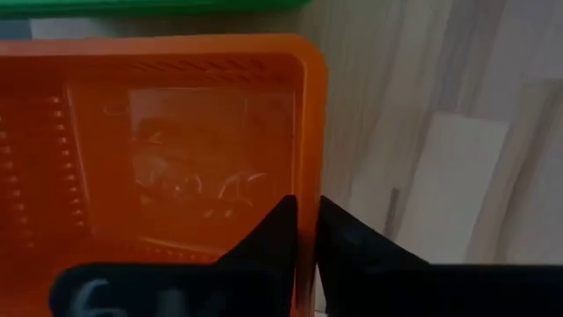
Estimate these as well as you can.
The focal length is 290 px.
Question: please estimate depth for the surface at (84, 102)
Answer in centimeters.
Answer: The depth is 18.2 centimeters.

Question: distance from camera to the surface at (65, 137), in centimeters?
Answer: I'd say 18.9 centimeters.

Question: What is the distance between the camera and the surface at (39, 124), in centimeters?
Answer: The surface at (39, 124) sits about 17.5 centimeters away.

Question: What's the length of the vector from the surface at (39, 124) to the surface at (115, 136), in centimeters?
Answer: Somewhere around 4.3 centimeters.

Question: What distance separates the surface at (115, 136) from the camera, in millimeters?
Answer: The surface at (115, 136) sits about 189 millimeters away.

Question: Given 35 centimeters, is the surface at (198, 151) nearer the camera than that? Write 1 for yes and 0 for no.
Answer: 1

